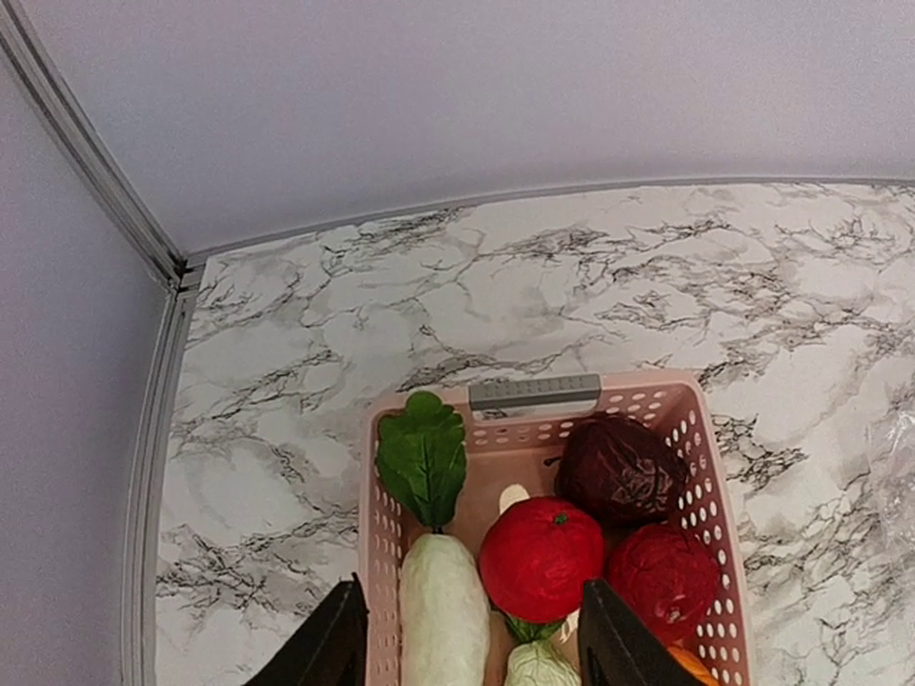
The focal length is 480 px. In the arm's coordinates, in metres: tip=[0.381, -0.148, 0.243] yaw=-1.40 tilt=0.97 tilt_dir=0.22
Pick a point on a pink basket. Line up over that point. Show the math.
Pink basket: pixel (375, 550)
Going straight down, the gripper lands at: (498, 609)
Gap right in the image ≈ -0.068 m
Gap up in the image ≈ 0.033 m
Image right, in the arm's axes = (cos(yaw), sin(yaw)) = (cos(-1.40), sin(-1.40)) = (0.170, -0.985)
Image up, in the arm's axes = (-sin(yaw), cos(yaw)) = (0.985, 0.170)
Move = gap right × image right + gap up × image up = -0.068 × (0.170, -0.985) + 0.033 × (0.985, 0.170) = (0.021, 0.073) m
New position = tip + move = (0.381, -0.148) + (0.021, 0.073) = (0.402, -0.075) m
Distance to move = √(0.021² + 0.073²) = 0.076 m
Lined up to begin with (within 0.02 m)? 0.076 ≥ 0.02, so no
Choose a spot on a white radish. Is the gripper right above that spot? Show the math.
White radish: pixel (441, 622)
Going straight down, the gripper lands at: (498, 609)
Gap right in the image ≈ -0.034 m
Gap up in the image ≈ -0.007 m
Image right, in the arm's axes = (cos(yaw), sin(yaw)) = (cos(-1.40), sin(-1.40)) = (0.170, -0.985)
Image up, in the arm's axes = (-sin(yaw), cos(yaw)) = (0.985, 0.170)
Move = gap right × image right + gap up × image up = -0.034 × (0.170, -0.985) + (-0.007) × (0.985, 0.170) = (-0.013, 0.032) m
New position = tip + move = (0.381, -0.148) + (-0.013, 0.032) = (0.368, -0.116) m
Distance to move = √((-0.013)² + 0.032²) = 0.035 m
Lined up (within 0.02 m)? 0.035 ≥ 0.02, so no
